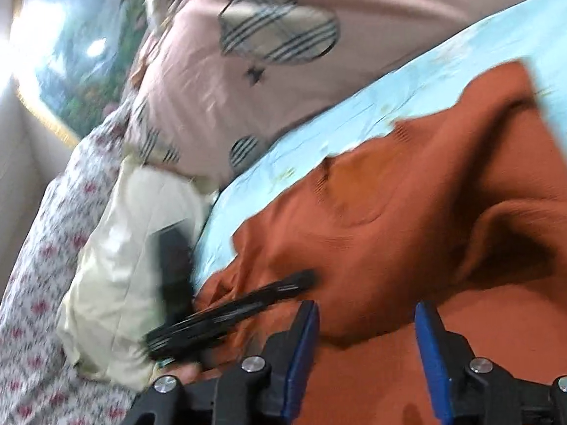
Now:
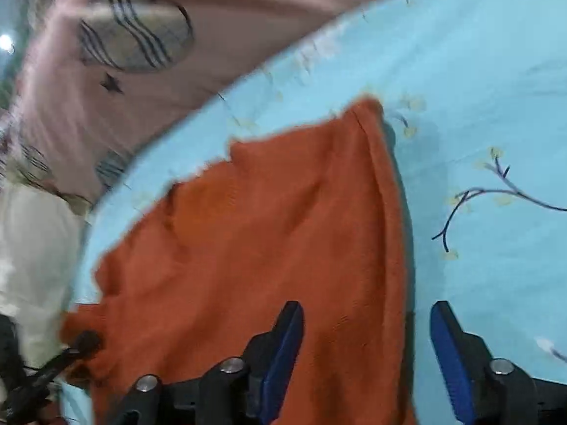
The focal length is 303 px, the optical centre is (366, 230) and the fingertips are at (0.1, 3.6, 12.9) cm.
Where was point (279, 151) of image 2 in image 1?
[441, 122]
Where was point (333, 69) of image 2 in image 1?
[469, 65]
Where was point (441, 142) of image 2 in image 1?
[563, 118]
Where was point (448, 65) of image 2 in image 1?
[560, 63]
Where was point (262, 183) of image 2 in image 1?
[425, 148]
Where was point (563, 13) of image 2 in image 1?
out of view
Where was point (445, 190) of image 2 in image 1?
out of view
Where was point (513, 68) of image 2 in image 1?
out of view
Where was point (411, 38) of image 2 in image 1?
[527, 41]
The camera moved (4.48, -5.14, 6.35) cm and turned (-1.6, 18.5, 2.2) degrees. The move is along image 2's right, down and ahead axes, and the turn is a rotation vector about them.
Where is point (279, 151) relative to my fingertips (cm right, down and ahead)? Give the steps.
In image 1: (441, 122)
Lens distortion: too large to triangulate
Depth ≈ 21.6 cm
Right of the camera ≈ -6.5 cm
Down from the camera ≈ -5.9 cm
From the fingertips = (right, down, depth) - fingertips = (-6.5, -5.9, 21.6) - (0.1, 3.6, 12.9) = (-6.6, -9.5, 8.7) cm
Would closing now pinch that exact spot? no
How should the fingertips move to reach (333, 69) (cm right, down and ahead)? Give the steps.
In image 1: (469, 65)
Lens distortion: too large to triangulate
Depth ≈ 26.1 cm
Right of the camera ≈ -3.2 cm
Down from the camera ≈ -15.5 cm
From the fingertips = (right, down, depth) - fingertips = (-3.2, -15.5, 26.1) - (0.1, 3.6, 12.9) = (-3.3, -19.1, 13.2) cm
Would closing now pinch that exact spot? no
